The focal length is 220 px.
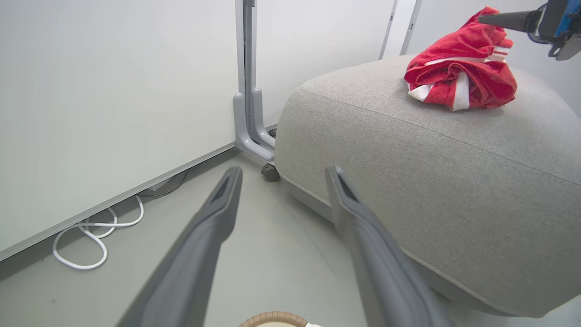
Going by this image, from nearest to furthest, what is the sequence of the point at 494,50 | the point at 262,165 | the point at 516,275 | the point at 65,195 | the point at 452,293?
the point at 516,275 → the point at 494,50 → the point at 452,293 → the point at 65,195 → the point at 262,165

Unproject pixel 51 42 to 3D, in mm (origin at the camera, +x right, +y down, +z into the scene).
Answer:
(-382, -183, 328)

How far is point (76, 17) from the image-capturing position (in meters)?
0.34

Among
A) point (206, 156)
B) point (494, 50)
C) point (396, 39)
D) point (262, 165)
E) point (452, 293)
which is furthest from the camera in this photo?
point (396, 39)

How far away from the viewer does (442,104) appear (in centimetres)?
34.9

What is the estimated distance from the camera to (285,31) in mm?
723

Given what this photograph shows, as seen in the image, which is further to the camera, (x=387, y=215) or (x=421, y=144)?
(x=387, y=215)

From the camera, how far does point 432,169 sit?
31.7 cm

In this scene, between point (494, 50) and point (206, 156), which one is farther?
point (206, 156)

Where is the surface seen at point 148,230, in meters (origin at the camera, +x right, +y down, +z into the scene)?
(-0.348, 0.181, 0.534)

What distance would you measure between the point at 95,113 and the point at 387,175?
1.819 ft

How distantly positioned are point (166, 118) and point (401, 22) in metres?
1.39

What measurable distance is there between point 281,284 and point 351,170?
277mm

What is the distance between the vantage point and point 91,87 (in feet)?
1.30

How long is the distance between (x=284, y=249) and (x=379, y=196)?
26.3cm

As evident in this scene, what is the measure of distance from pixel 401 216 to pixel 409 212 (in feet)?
0.06

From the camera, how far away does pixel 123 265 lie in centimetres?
45.7

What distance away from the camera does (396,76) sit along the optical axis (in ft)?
1.50

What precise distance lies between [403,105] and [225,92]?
48.0 cm

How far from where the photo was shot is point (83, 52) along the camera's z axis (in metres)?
0.36

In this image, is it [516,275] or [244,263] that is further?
[244,263]

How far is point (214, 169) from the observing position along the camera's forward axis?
743 millimetres

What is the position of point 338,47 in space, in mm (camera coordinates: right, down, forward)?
(224, -506, 1012)
